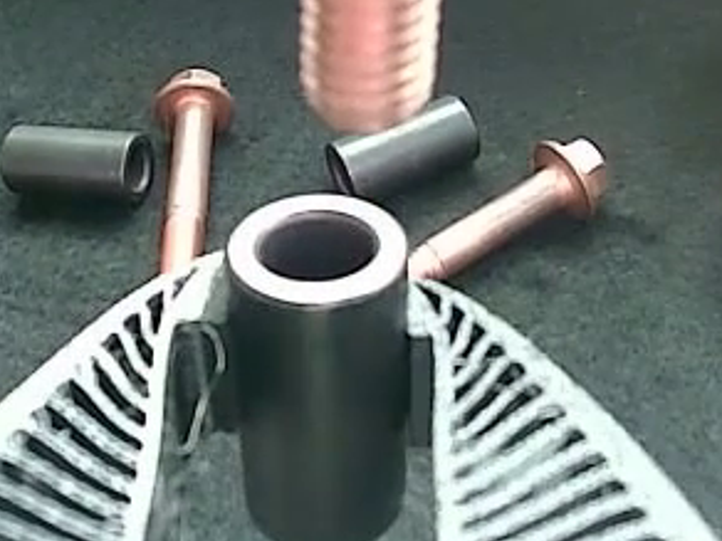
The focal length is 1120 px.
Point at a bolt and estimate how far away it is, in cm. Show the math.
Position in the image: (572, 171)
Opposite edges: (431, 237), (603, 162)
Apparent size = sqrt((603 - 431)^2 + (237 - 162)^2) = 188 px
True size: about 4.2 cm
Depth = focal length * true size / apparent size = 1120 * 4.2 / 188 = 25.0 cm
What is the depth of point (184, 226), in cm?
26.1
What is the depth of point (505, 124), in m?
0.289
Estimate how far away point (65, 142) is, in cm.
28.3
